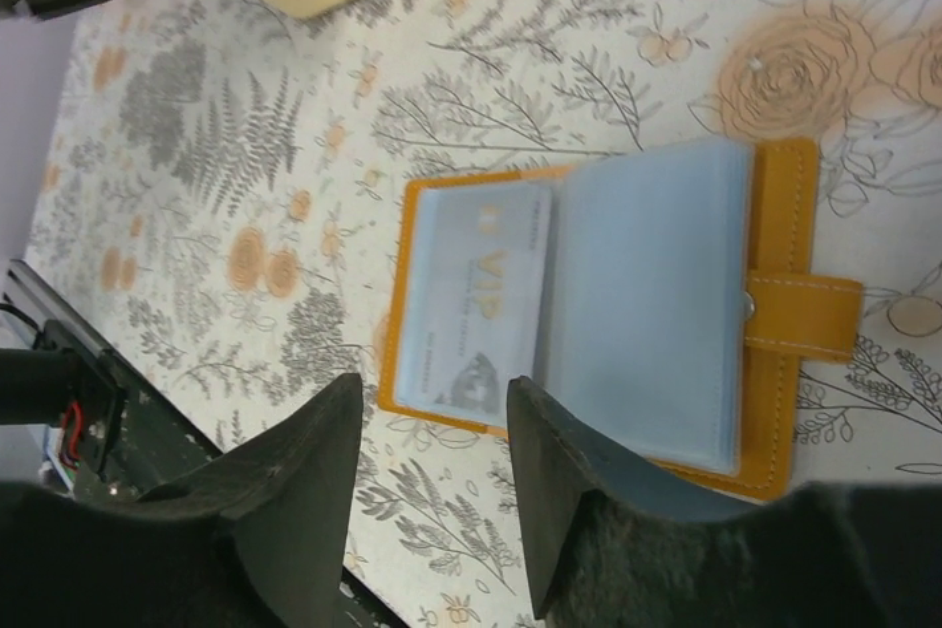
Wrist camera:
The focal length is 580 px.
How far ahead along the tool axis is the silver VIP card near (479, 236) from the TCP?
(A) 0.252 m (B) 0.088 m (C) 0.149 m (D) 0.052 m
B
Need to know: does aligning with the silver VIP card require a leftward move of the jaws?
(A) No (B) Yes
A
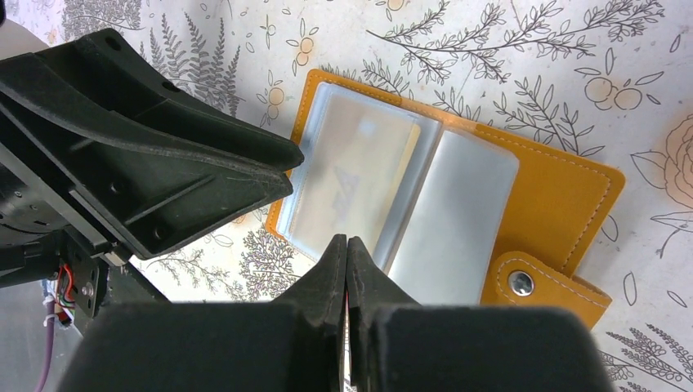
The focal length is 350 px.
How far ahead along the tool axis is the card holder near (566, 188) from the TCP? Use m.
0.013 m
Need to know: does aligning with the card holder near (566, 188) require a leftward move of the jaws?
(A) No (B) Yes
A
